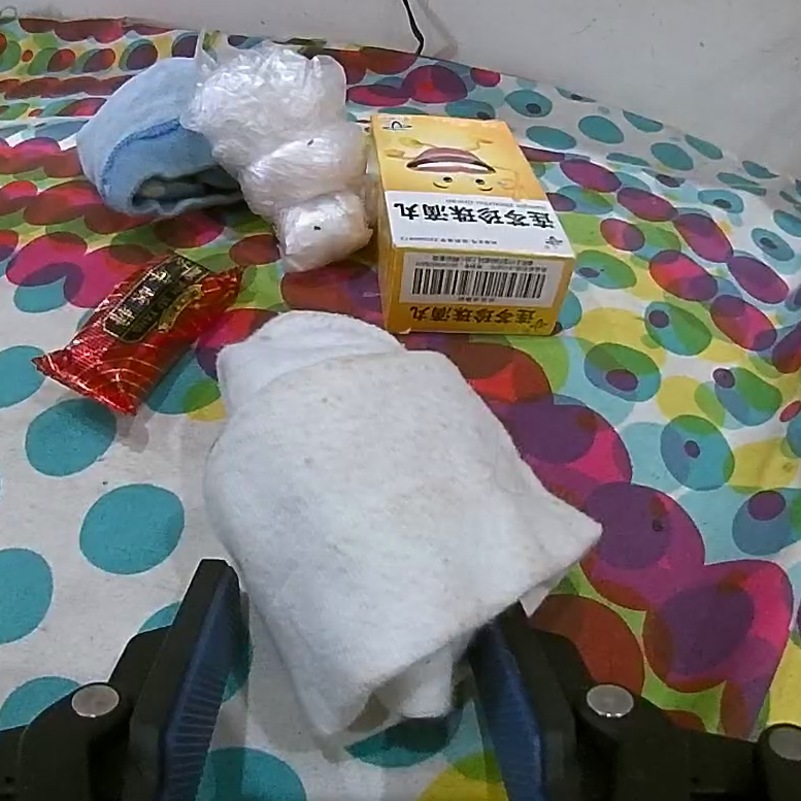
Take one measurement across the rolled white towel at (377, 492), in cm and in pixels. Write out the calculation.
Physical size ≈ 5.1 cm
Edge pixels: (250, 607), (481, 399)
Size in the image = √((481 − 250)² + (607 − 399)²) = 311 px
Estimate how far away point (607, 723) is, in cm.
6.9
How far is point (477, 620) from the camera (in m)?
0.08
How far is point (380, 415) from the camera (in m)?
0.10
